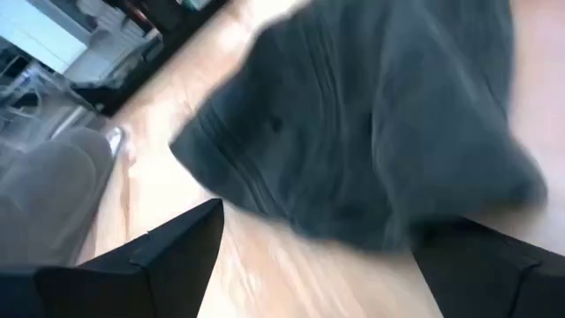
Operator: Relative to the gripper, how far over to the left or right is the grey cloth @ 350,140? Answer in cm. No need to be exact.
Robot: right: 2 centimeters
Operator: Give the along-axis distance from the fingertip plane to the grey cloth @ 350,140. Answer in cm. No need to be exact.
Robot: 3 centimeters
